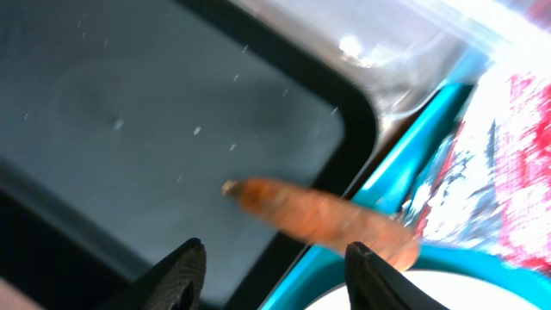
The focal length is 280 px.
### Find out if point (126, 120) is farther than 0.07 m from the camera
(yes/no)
Yes.

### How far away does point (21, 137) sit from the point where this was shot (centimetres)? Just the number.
18.8

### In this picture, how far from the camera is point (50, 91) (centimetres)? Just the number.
18.4

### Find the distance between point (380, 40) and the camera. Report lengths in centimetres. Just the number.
16.0

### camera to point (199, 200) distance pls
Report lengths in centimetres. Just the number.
17.9

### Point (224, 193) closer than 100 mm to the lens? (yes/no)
No.

